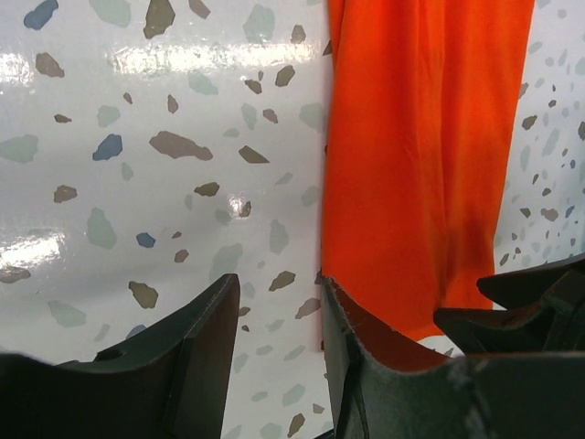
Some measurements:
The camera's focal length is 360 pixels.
**Tell me the distance from the viewpoint to the point at column 440, row 44.
A: 21.8 cm
B: 39.4 cm
C: 12.1 cm**
A

**How do the point at column 213, row 176 and the point at column 250, row 332 compare, which is closer to the camera?
A: the point at column 213, row 176
B: the point at column 250, row 332**
A

**Depth reading at the point at column 358, row 141?
A: 13.9 cm
B: 53.0 cm
C: 33.9 cm
D: 21.7 cm**
D

**What is the depth value of the point at column 342, row 275?
A: 7.5 cm
B: 23.9 cm
C: 13.4 cm
D: 4.2 cm**
B

**the depth at the point at column 554, row 116?
A: 64.7 cm
B: 14.7 cm
C: 7.0 cm
D: 30.8 cm**
D

**Report the depth value at the point at column 389, row 125.
A: 41.6 cm
B: 22.0 cm
C: 78.6 cm**
B

**How far apart, point to point, are the point at column 389, row 125 and the point at column 554, row 116?
A: 19.2 cm
B: 31.5 cm**
A

